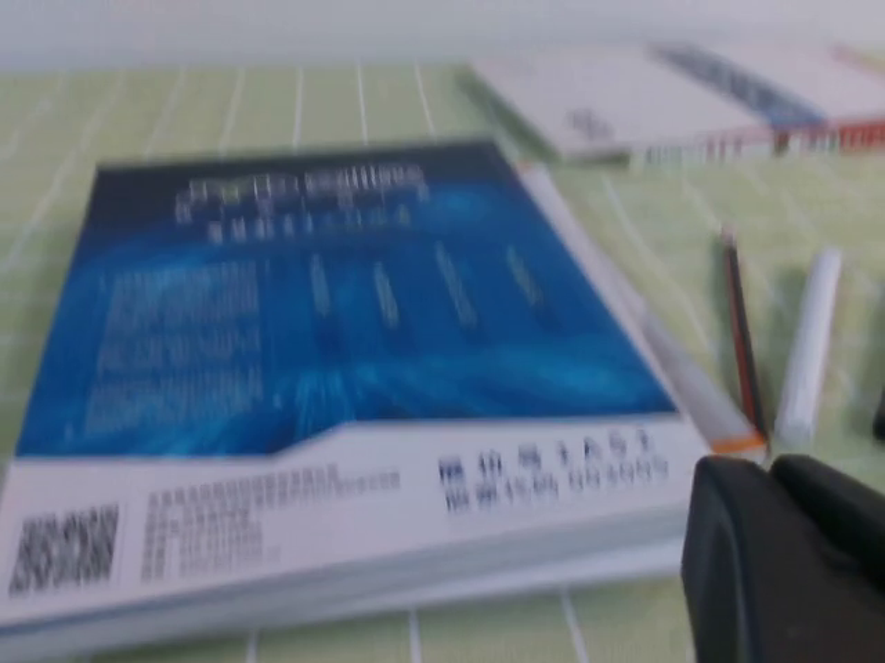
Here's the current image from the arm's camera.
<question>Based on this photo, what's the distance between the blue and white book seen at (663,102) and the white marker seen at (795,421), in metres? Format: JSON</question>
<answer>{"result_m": 0.336}</answer>
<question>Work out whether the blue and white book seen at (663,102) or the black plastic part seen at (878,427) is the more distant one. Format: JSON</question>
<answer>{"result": "blue and white book"}</answer>
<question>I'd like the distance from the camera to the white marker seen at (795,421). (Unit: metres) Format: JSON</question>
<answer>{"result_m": 0.313}</answer>
